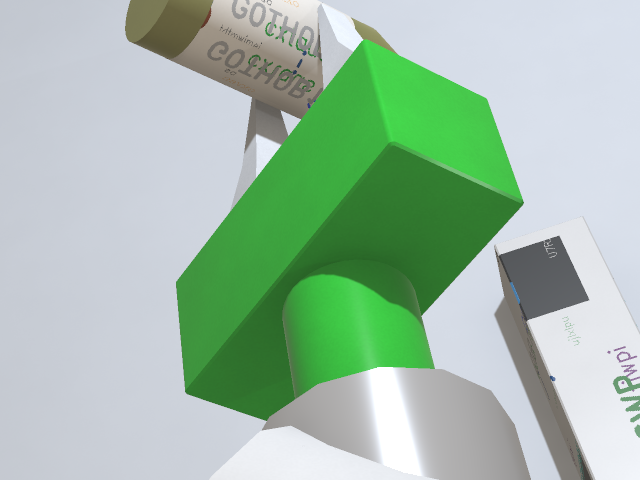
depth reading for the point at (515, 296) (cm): 67
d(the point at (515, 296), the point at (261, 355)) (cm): 23
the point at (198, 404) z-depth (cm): 72
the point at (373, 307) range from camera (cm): 43
